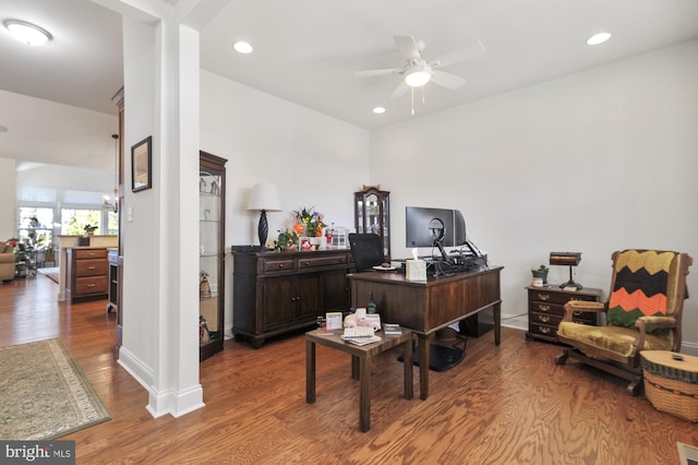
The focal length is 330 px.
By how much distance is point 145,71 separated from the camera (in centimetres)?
247

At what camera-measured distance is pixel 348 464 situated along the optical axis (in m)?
1.63

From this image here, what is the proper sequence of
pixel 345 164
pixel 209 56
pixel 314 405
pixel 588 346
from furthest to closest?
pixel 345 164 > pixel 209 56 > pixel 588 346 > pixel 314 405

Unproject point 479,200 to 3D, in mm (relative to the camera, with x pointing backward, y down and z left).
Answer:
(-4375, -426, -1724)

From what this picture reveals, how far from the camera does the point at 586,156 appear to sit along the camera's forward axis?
3594 millimetres

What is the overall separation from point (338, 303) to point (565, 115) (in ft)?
11.1

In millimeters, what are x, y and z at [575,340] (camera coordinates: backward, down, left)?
(-2771, 900, -1896)

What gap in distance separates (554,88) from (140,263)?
4.56 meters

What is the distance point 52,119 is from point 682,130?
327 inches

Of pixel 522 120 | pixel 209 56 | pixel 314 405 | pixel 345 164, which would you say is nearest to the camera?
pixel 314 405

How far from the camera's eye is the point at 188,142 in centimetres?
212

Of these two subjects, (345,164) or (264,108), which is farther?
(345,164)

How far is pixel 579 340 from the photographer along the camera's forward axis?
8.98 feet

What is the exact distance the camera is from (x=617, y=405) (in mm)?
2223

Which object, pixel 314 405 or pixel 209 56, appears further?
pixel 209 56

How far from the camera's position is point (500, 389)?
244 centimetres

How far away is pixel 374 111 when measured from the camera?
4750mm

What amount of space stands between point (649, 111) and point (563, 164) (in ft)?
2.73

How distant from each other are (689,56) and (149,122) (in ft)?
15.6

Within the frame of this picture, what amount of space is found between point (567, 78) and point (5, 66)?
620 centimetres

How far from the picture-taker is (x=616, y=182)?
3.42 m

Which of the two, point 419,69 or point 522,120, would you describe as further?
point 522,120

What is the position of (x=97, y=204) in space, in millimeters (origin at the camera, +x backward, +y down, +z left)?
(-11781, -991, 8953)
